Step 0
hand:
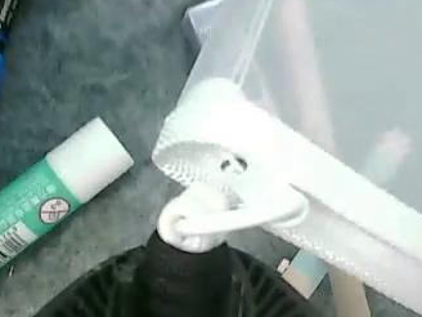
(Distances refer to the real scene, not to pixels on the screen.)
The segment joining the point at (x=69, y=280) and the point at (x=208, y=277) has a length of 3.7 in.
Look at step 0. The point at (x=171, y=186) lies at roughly 7.9 in from the camera.
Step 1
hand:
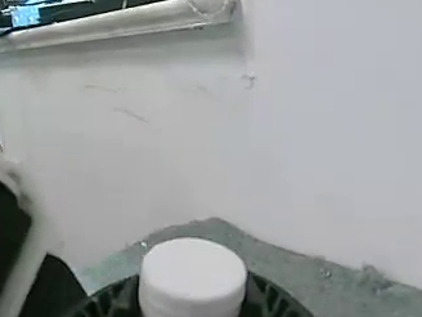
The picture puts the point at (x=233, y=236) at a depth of 24.5 in.
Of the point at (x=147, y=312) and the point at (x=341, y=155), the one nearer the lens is the point at (x=147, y=312).
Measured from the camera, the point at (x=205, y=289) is 4.4 in away.
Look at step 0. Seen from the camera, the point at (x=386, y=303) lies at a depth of 8.2 in.
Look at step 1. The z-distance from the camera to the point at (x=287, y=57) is 20.6 in.
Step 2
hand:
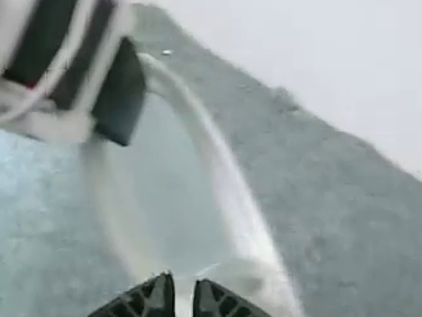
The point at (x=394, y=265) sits 16.5 in from the camera.
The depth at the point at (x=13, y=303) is 14.0 in.
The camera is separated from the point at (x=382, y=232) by 17.6 in.
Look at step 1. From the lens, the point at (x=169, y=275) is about 4.5 in away.
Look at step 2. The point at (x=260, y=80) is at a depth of 24.5 in.
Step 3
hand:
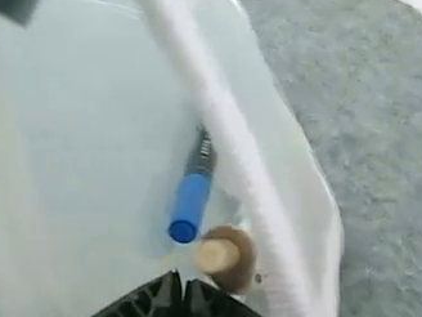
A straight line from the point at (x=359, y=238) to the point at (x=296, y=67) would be 4.7 in long.
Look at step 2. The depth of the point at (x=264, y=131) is 21.3 in.
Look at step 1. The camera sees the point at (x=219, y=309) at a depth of 4.4 in.
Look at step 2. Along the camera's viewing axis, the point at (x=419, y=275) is 16.3 in out.
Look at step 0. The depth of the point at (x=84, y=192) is 7.3 in.
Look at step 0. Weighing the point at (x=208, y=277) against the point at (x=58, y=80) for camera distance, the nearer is the point at (x=208, y=277).
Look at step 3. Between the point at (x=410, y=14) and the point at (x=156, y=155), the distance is 9.2 in.
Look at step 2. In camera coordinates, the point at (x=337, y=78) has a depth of 21.7 in.
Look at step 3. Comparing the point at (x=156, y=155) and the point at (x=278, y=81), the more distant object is the point at (x=278, y=81).
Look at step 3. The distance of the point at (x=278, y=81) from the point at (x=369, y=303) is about 5.5 in.
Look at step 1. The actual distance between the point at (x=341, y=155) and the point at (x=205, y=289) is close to 16.2 in.
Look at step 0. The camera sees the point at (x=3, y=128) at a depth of 7.8 in.
